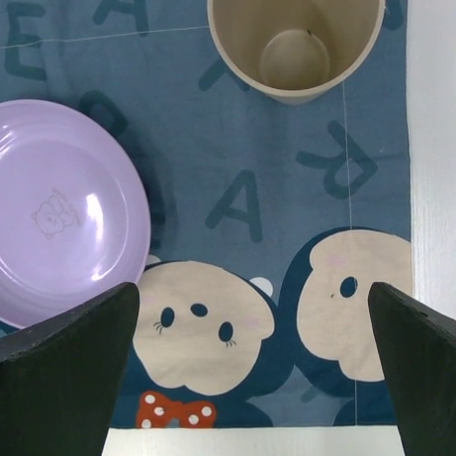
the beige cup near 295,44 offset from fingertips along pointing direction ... 0.235 metres
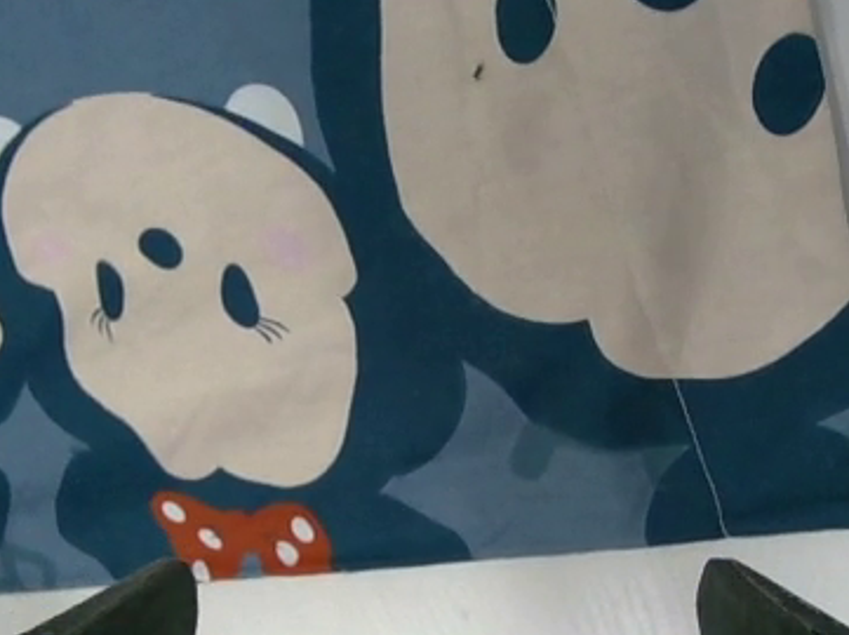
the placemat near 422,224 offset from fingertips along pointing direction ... 0.110 metres
